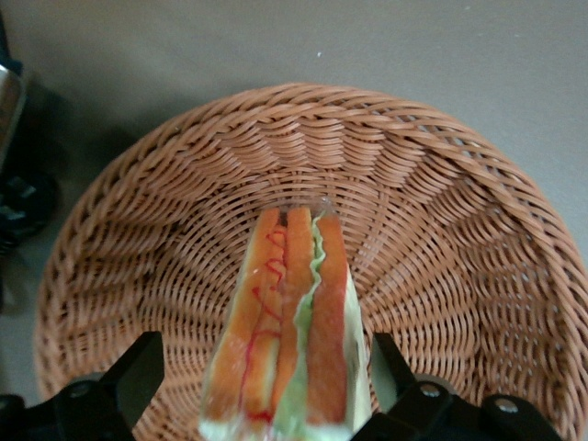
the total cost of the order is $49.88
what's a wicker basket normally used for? holding or carrying things
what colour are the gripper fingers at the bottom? black
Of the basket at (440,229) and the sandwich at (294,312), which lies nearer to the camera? The sandwich.
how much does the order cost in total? the order costs $49.88 in total.
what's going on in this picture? a plastic-wrapped sandwich sits in a round woven basket on a grey surface, with black gripper fingers reaching in from the bottom.
